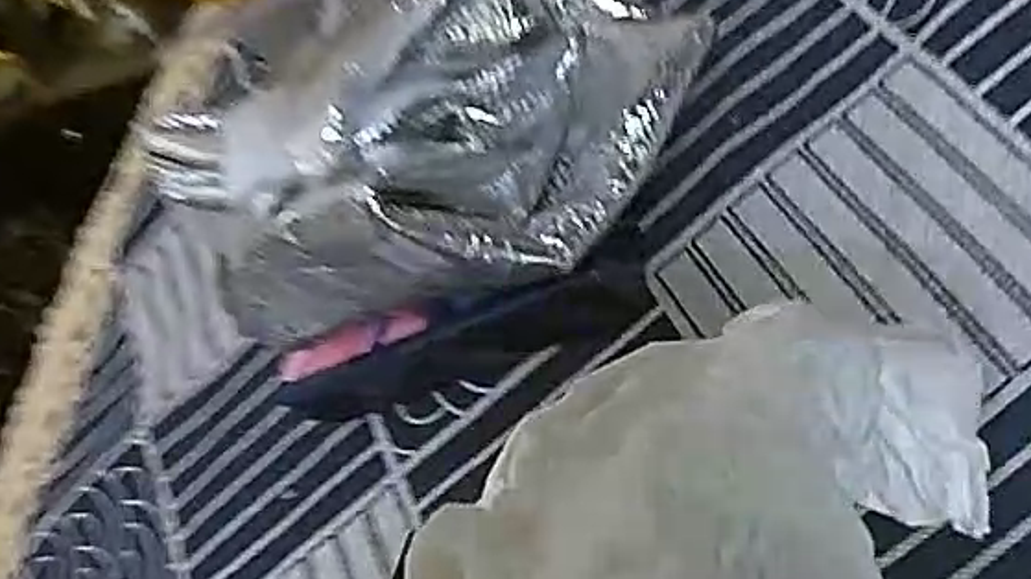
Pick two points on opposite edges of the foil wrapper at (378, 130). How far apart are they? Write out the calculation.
Physical size ≈ 11.6 cm
Opposite edges: (156, 192), (709, 39)
Size in the image = √((709 − 156)² + (192 − 39)²) = 574 px
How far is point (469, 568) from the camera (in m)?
0.10
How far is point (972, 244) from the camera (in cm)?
20.0
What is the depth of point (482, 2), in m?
0.20
